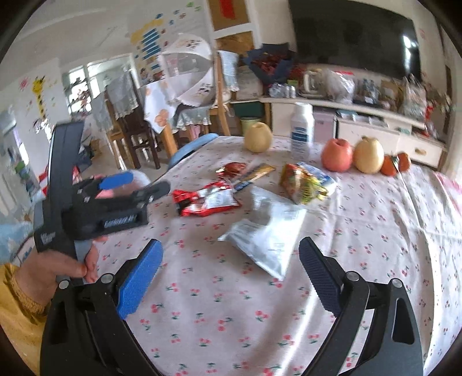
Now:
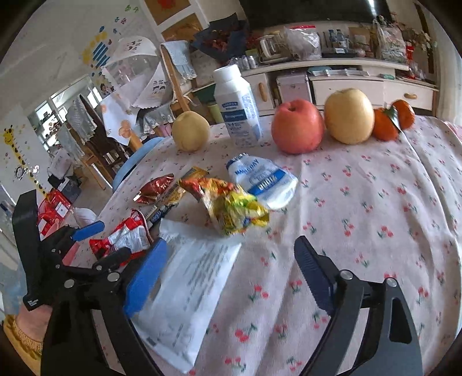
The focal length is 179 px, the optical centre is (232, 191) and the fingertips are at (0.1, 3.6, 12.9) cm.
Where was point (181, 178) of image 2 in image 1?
[257, 167]
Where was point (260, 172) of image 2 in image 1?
[317, 174]
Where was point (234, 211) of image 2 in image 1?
[312, 186]
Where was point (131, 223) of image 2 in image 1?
[220, 185]
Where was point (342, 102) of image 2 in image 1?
[366, 147]
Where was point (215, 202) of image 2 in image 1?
[301, 180]
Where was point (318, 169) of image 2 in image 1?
[345, 182]
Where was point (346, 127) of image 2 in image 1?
[365, 162]
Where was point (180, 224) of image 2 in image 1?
[268, 191]
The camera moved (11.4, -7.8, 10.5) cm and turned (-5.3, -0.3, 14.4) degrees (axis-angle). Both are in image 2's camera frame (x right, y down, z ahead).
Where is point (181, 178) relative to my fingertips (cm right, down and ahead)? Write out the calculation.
In image 1: (257, 167)
Lens distortion: small
With the camera's turn undone = (257, 167) rotated by (5.3, 0.3, -14.4) degrees = (249, 144)
Disparity in x = 249 - 181 = 68 px
Pixels from centre = 249 - 232 = 17 px
Depth = (focal length * move right - pixels from centre * move ahead) / disparity = (179 * 11.4 - 17 * 10.5) / 68 = (2040.6 - 178.5) / 68 = 1862.1 / 68 = 27.4 cm
Right of the camera ≈ -8.0 cm
Down from the camera ≈ -2.1 cm
From the fingertips = (right, down, depth) - fingertips = (-8.0, -2.1, 27.4) - (0.1, 3.6, 12.9) = (-8.1, -5.7, 14.5) cm
Would closing now pinch that exact spot? no
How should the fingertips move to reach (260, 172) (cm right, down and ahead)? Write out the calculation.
In image 1: (317, 174)
Lens distortion: too large to triangulate
Estimated depth ≈ 20.2 cm
Right of the camera = (x - centre x) * depth / focal length = (260 - 232) * 20.2 / 179 = 3.2 cm
Down from the camera = (y - centre y) * depth / focal length = (172 - 191) * 20.2 / 179 = -2.1 cm
From the fingertips = (right, down, depth) - fingertips = (3.2, -2.1, 20.2) - (0.1, 3.6, 12.9) = (3.1, -5.7, 7.3) cm
Would closing now pinch that exact spot? no
